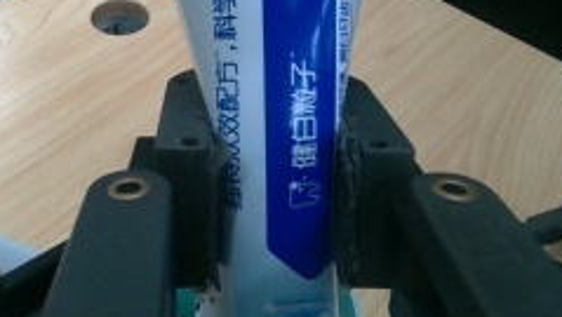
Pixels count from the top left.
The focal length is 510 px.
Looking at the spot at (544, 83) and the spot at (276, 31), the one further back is the spot at (544, 83).
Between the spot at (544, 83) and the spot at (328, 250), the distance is 42.6 centimeters.
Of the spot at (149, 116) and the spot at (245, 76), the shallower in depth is the spot at (245, 76).
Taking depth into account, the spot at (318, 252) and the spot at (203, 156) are 2.8 centimeters apart.
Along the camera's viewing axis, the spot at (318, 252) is 9.2 centimeters out.
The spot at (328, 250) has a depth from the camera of 9.4 centimeters.
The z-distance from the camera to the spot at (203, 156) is 7.9 centimeters.
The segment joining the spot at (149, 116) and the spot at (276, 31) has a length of 28.9 centimeters.
